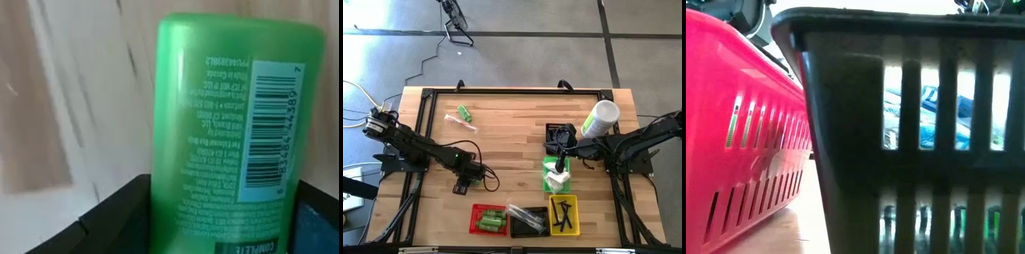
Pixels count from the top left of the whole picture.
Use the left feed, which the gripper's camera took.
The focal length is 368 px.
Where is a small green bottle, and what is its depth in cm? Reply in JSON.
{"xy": [227, 155], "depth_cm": 8.0}
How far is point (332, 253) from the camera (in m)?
0.074
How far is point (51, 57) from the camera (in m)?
0.102
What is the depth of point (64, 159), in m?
0.110
